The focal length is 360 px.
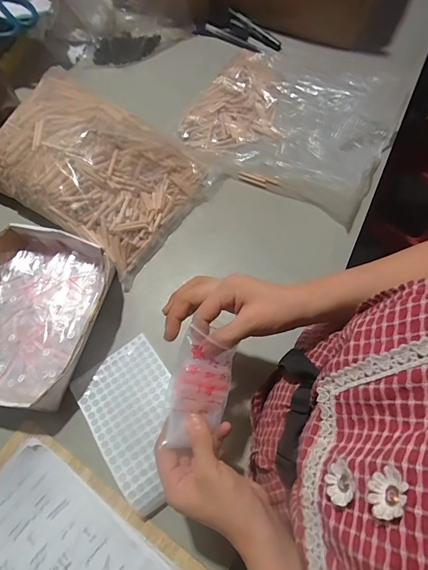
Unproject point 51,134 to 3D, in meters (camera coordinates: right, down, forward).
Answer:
(-0.248, -0.226, 0.561)

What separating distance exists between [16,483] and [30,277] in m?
0.282

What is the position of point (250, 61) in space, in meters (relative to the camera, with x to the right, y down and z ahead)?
(0.070, -0.431, 0.728)

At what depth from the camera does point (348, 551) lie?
0.204m

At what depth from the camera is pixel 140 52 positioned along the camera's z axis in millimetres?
786

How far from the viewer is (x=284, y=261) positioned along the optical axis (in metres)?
0.592

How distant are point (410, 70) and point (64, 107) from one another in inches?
29.53

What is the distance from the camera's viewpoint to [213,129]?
0.674 meters

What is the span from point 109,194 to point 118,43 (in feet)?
1.343

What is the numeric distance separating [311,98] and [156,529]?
2.335 feet

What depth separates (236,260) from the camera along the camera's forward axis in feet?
1.954

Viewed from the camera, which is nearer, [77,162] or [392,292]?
[392,292]

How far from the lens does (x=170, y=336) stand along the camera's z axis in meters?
0.386

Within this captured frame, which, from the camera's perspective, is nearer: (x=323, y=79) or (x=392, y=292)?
(x=392, y=292)

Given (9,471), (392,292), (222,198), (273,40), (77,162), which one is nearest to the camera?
(392,292)

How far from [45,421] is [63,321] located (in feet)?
0.452

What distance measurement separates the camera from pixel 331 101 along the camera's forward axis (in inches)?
25.45

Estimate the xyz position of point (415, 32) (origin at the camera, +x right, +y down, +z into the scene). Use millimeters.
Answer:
(529, -658, 989)

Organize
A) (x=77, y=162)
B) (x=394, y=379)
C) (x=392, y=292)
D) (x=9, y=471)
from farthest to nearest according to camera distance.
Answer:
1. (x=77, y=162)
2. (x=9, y=471)
3. (x=392, y=292)
4. (x=394, y=379)

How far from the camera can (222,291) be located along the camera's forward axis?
0.366 m

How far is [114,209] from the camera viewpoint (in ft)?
1.841

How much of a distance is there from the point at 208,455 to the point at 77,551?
23.2 centimetres

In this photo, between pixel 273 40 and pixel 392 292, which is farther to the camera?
pixel 273 40
